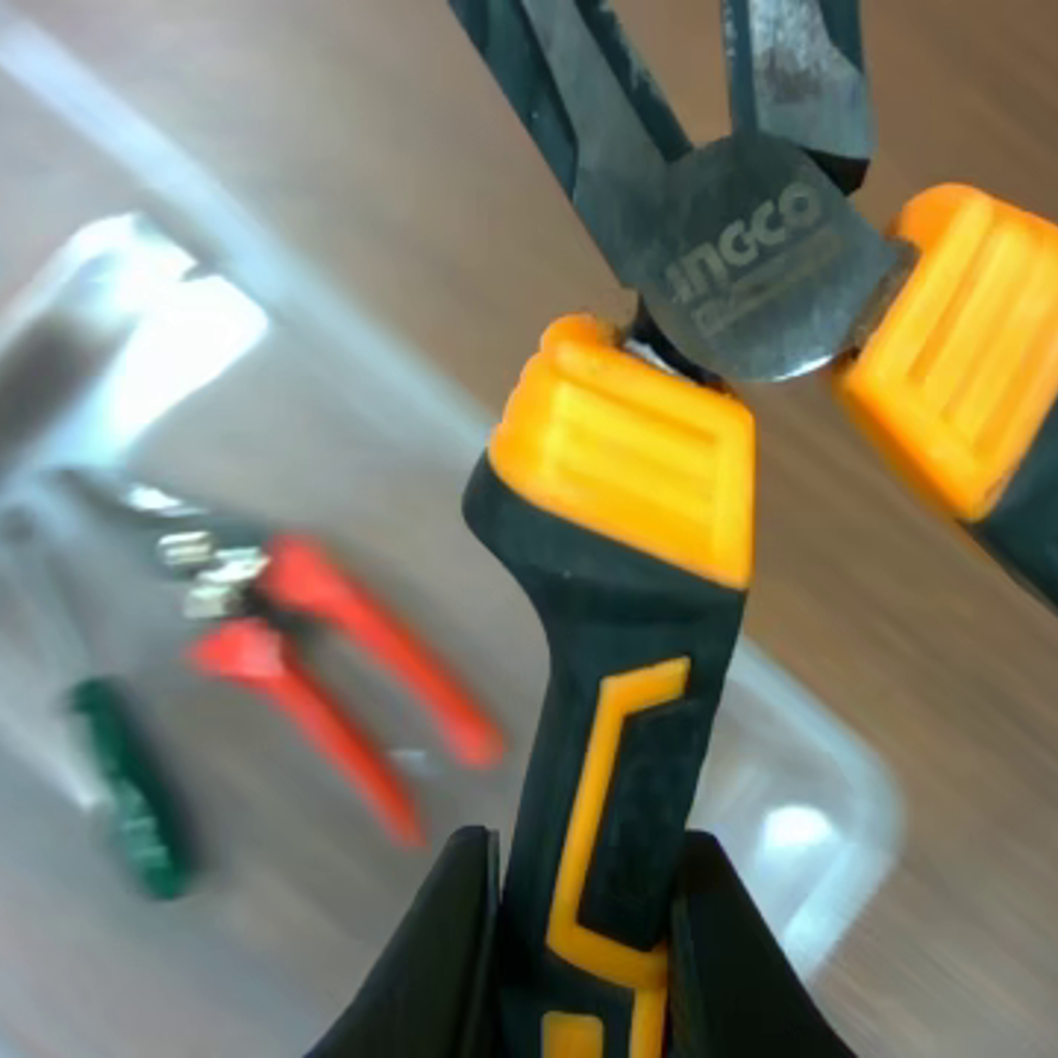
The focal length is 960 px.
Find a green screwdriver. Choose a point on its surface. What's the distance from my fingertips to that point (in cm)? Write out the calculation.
Where the fingertips would meet: pixel (585, 876), depth ~ 9.5 cm
Green screwdriver: pixel (148, 839), depth ~ 29.9 cm
Ahead = object depth - fingertip depth = 29.9 - 9.5 = 20.4 cm
Right of the fingertips ~ -13.8 cm
Down from the fingertips ~ 6.4 cm
Straight-line distance = sqrt(ahead**2 + right**2 + down**2) = sqrt(20.4**2 + (-13.8)**2 + 6.4**2) = 25.4 cm
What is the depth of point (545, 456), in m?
0.069
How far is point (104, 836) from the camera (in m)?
0.310
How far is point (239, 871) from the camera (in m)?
0.311
